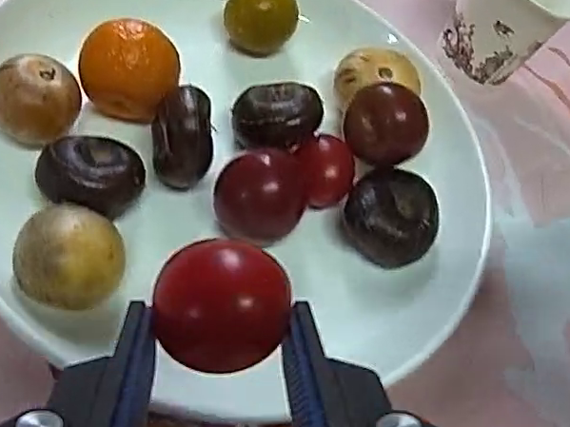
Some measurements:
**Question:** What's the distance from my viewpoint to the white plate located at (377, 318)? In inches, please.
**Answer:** The white plate located at (377, 318) sits about 9.3 in away.

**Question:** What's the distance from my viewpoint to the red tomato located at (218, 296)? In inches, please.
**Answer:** The red tomato located at (218, 296) sits about 4.4 in away.

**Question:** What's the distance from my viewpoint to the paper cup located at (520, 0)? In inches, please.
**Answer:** The paper cup located at (520, 0) sits about 11.1 in away.

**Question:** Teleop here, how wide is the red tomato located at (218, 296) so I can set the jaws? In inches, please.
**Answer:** That'd be about 1.1 in.

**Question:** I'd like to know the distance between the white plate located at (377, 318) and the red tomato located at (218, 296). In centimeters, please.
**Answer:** Just about 14.7 cm.

